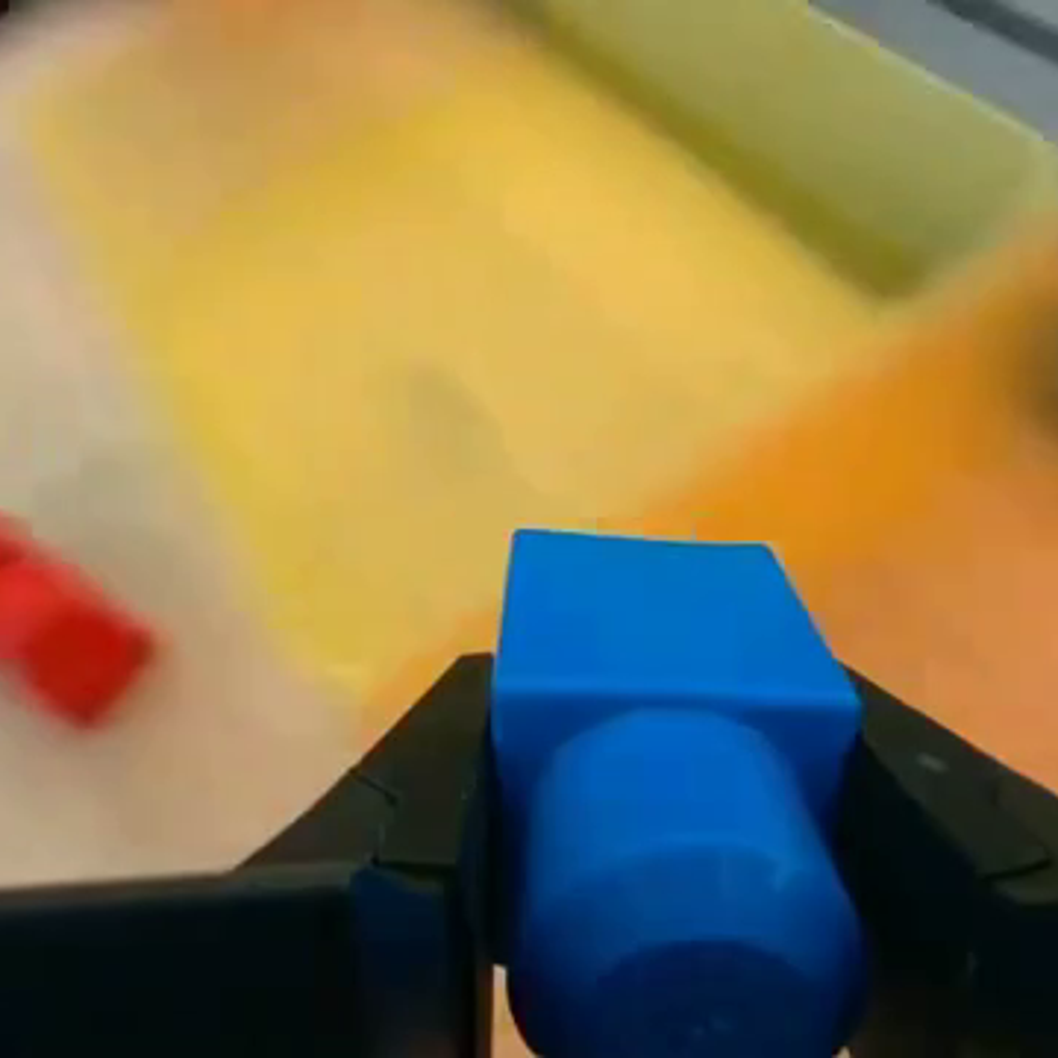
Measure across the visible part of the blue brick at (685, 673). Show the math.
Physical span ≈ 3.2 cm
Edge pixels: (496, 668), (845, 679)
Apparent span = √((845 − 496)² + (679 − 668)²) = 349 px
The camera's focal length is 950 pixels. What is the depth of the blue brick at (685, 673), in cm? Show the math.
Depth = focal length × physical span ÷ apparent span = 950 × 3.2 ÷ 349 = 8.7 cm
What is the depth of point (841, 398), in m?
0.178
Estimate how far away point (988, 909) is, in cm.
6.0
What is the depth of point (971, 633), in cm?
21.2
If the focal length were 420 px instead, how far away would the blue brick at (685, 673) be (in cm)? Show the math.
Depth = focal length × physical span ÷ apparent span = 420 × 3.2 ÷ 349 = 3.9 cm
